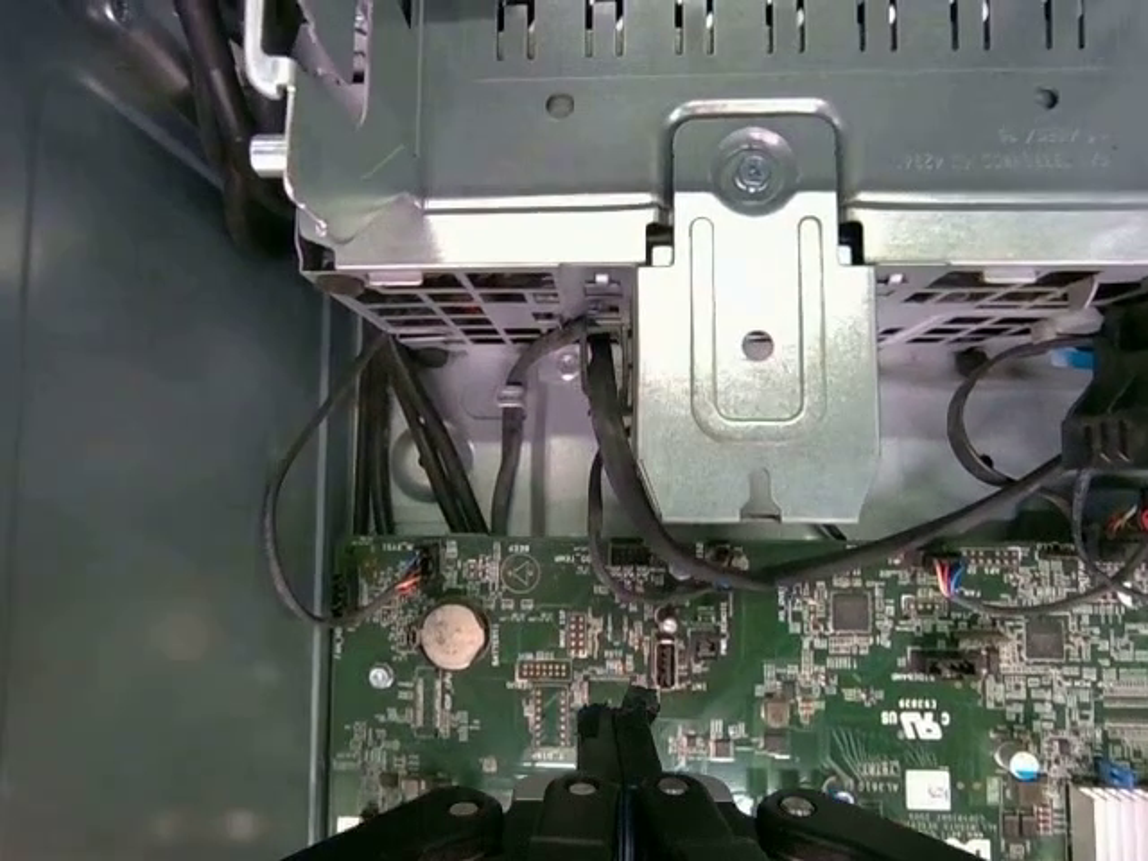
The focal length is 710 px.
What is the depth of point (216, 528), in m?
0.168
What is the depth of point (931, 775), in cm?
21.6
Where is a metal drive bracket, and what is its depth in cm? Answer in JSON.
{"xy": [756, 420], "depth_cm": 14.4}
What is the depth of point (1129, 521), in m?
0.214
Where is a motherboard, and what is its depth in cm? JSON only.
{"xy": [955, 721], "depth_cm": 21.7}
